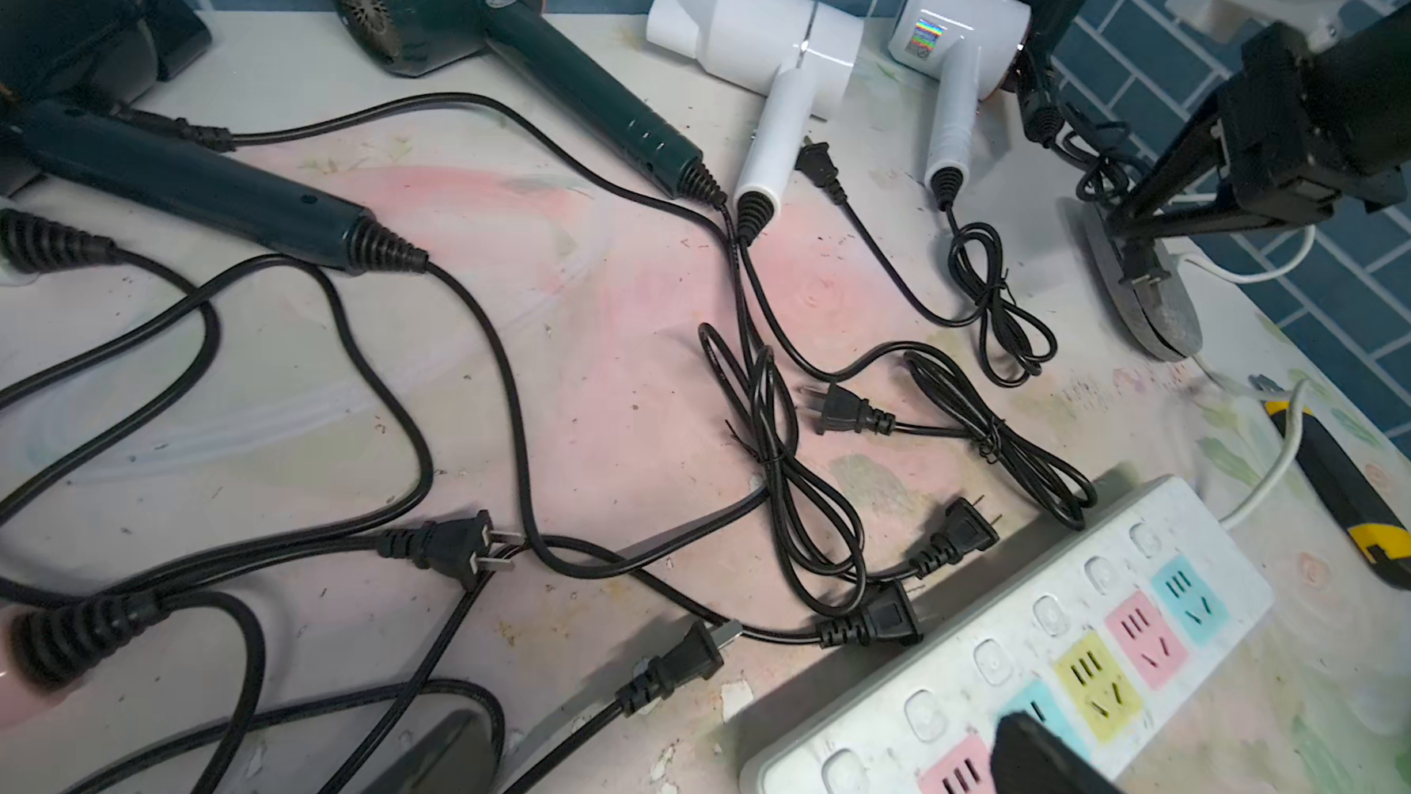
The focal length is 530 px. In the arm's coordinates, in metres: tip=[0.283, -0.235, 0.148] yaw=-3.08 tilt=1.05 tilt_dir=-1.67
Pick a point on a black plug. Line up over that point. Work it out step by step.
Black plug: pixel (968, 534)
Going straight down, the gripper lands at: (648, 744)
Gap right in the image ≈ 0.152 m
Gap up in the image ≈ 0.087 m
Image right, in the arm's axes = (cos(yaw), sin(yaw)) = (cos(-3.08), sin(-3.08)) = (-0.998, -0.062)
Image up, in the arm's axes = (-sin(yaw), cos(yaw)) = (0.062, -0.998)
Move = gap right · image right + gap up · image up = 0.152 · (-0.998, -0.062) + 0.087 · (0.062, -0.998) = (-0.146, -0.096) m
Target = tip + move = (0.283, -0.235) + (-0.146, -0.096) = (0.137, -0.331) m
Length of the move = √((-0.146)² + (-0.096)²) = 0.175 m
Lined up before moving (within 0.02 m)? 0.175 ≥ 0.02, so no
